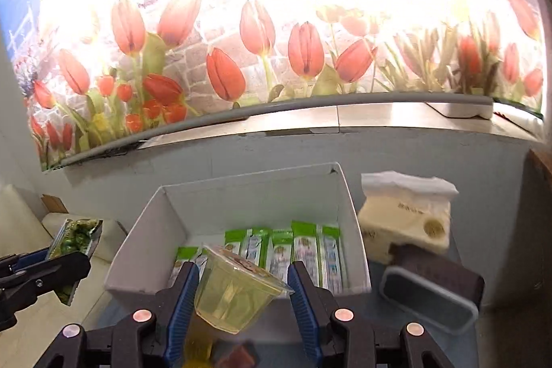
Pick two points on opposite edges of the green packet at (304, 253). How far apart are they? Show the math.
Physical span ≈ 3.6 cm
Edge pixels: (292, 254), (318, 252)
Span in the image = √((318 − 292)² + (254 − 252)²) = 26 px
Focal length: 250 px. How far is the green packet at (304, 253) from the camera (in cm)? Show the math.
Depth = focal length × physical span ÷ span in the image = 250 × 3.6 ÷ 26 = 34.6 cm
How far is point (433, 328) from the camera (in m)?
0.205
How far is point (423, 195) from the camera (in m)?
0.235
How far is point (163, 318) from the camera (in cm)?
7.8
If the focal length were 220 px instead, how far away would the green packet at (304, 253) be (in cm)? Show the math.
Depth = focal length × physical span ÷ span in the image = 220 × 3.6 ÷ 26 = 30.5 cm
